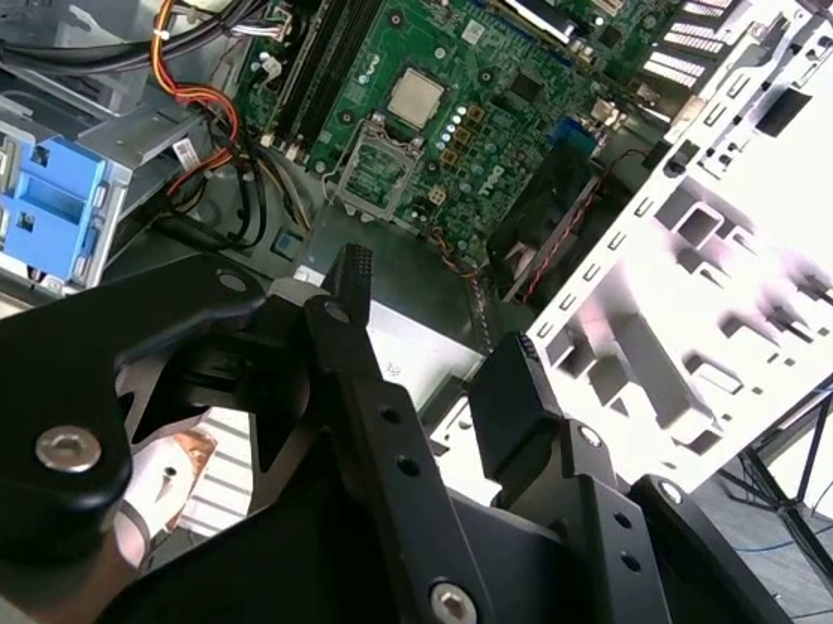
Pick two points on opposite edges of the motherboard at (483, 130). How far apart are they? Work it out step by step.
Actual span ≈ 25.6 cm
Edges: (259, 130), (610, 130)
Span in the image = 610 - 259 = 351 px
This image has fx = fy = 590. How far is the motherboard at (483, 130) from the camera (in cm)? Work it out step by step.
Depth = focal length × actual span / span in the image = 590 × 25.6 / 351 = 43.0 cm
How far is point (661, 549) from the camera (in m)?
0.109
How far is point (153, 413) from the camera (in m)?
0.101
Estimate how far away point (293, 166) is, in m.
0.472
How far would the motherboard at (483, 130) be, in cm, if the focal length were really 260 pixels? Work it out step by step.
Depth = focal length × actual span / span in the image = 260 × 25.6 / 351 = 19.0 cm
